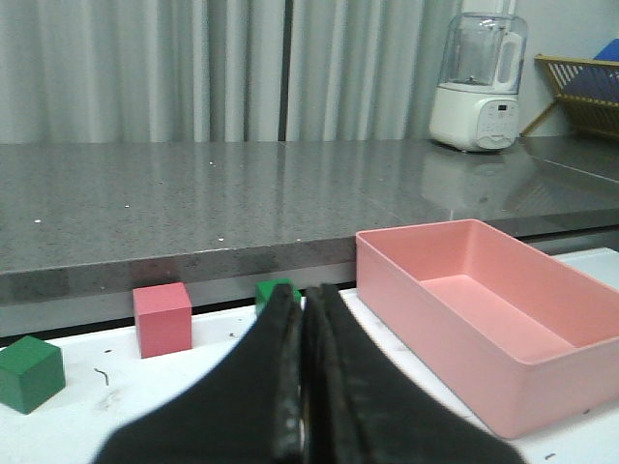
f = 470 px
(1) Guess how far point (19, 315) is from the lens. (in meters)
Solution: ~0.561 m
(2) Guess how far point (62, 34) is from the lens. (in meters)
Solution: ~1.033 m
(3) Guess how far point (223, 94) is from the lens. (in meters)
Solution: ~1.225 m
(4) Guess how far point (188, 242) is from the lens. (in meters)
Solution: ~0.645 m
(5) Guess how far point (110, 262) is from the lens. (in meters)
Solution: ~0.578 m
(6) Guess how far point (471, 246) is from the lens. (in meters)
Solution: ~0.797 m
